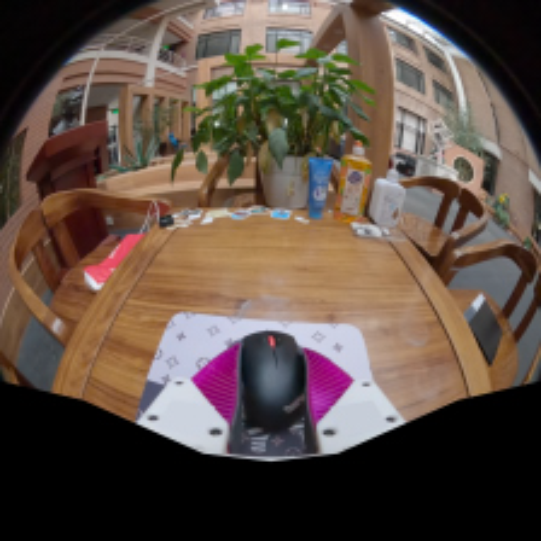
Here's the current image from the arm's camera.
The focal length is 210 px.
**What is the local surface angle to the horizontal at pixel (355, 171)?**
88 deg

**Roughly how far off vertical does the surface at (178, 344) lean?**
89 deg

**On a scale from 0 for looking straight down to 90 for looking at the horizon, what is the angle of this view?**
52 deg

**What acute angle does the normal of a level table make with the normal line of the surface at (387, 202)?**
89 deg

